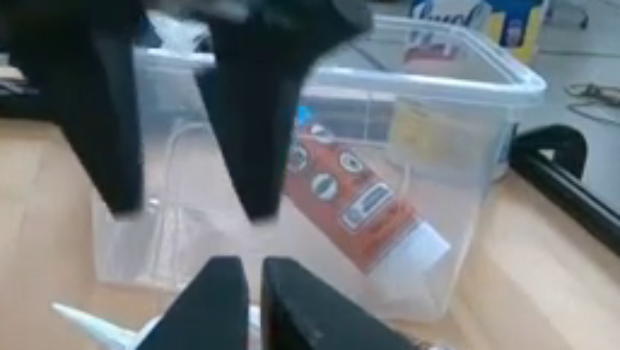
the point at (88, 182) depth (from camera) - 59.4cm.
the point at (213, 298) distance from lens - 8.9cm.
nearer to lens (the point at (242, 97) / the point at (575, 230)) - The point at (242, 97).
